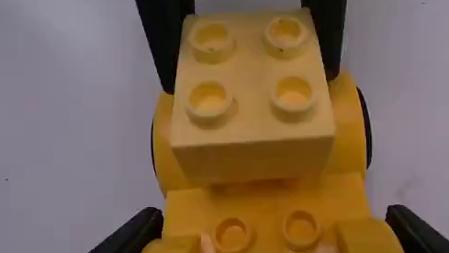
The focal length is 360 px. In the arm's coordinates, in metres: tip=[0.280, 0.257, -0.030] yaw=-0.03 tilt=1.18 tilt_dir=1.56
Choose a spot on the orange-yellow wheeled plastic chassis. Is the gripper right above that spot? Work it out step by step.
Orange-yellow wheeled plastic chassis: at (267, 196)
Spot straight below the gripper: (278, 227)
Offset right in the picture ≈ -0.002 m
Offset up in the picture ≈ 0.004 m
Picture right, in the arm's axes = (cos(yaw), sin(yaw)) = (cos(-0.03), sin(-0.03)) = (1.000, -0.030)
Picture up, in the arm's axes = (-sin(yaw), cos(yaw)) = (0.030, 1.000)
Move = offset right · picture right + offset up · picture up = -0.002 · (1.000, -0.030) + 0.004 · (0.030, 1.000) = (-0.002, 0.004) m
Goal = tip + move = (0.280, 0.257) + (-0.002, 0.004) = (0.278, 0.261) m
Distance to move = √((-0.002)² + 0.004²) = 0.004 m
Lined up (within 0.02 m)? 0.004 < 0.02, so yes
